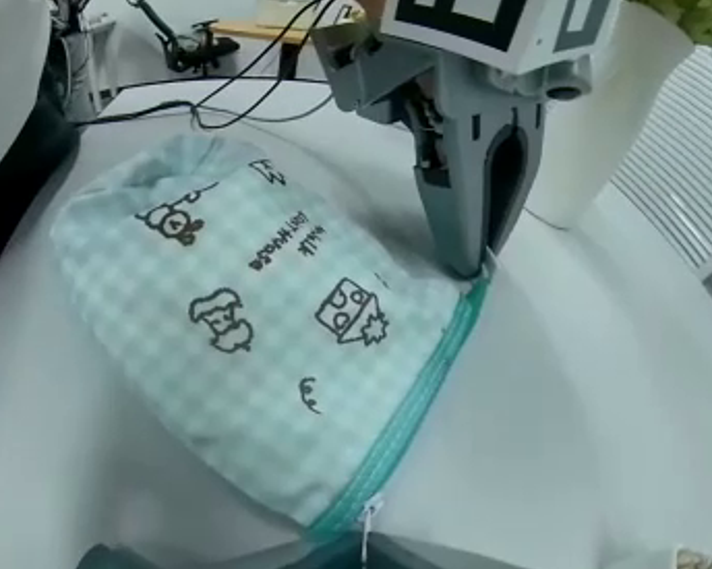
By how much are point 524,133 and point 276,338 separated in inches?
6.86

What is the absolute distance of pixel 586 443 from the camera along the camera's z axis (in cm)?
13.4

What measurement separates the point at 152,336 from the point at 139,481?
55 mm

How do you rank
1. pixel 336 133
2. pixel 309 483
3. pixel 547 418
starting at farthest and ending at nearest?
1. pixel 336 133
2. pixel 547 418
3. pixel 309 483

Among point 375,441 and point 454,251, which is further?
point 454,251

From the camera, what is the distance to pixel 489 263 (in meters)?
0.199

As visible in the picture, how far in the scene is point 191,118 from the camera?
349 millimetres

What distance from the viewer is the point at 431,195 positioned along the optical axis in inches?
7.02

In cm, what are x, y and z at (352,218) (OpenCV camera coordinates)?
(-0.2, -4.9, 23.8)

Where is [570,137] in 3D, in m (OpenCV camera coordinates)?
(0.200, -0.155, 0.270)

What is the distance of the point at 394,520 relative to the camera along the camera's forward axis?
0.313 feet

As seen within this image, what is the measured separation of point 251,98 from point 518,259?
385 mm

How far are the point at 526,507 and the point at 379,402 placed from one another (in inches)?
3.44

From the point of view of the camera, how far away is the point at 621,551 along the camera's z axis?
0.291 feet

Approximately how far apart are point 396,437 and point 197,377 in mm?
77

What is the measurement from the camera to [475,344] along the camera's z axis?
170mm

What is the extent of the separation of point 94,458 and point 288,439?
8.2cm

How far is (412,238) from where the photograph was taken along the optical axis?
0.233 meters

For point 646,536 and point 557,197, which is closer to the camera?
point 646,536

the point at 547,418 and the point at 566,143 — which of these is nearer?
the point at 547,418

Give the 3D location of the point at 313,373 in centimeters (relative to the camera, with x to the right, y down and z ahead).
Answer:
(-1.6, 3.2, 11.2)

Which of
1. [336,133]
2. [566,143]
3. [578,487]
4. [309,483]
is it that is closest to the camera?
[309,483]

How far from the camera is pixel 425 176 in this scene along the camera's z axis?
17.4 cm
